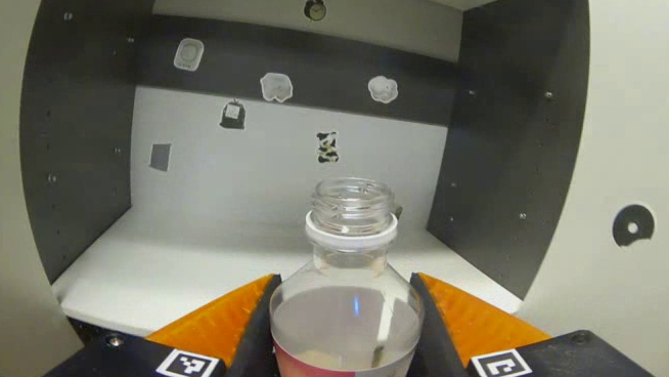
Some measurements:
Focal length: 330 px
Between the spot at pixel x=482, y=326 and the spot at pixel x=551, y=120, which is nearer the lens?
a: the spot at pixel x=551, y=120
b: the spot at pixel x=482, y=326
b
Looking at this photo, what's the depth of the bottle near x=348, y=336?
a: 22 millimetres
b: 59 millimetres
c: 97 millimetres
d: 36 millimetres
c
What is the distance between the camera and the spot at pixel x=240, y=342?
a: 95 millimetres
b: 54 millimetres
a
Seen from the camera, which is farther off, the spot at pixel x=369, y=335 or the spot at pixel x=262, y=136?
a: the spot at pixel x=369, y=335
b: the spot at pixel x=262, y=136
b
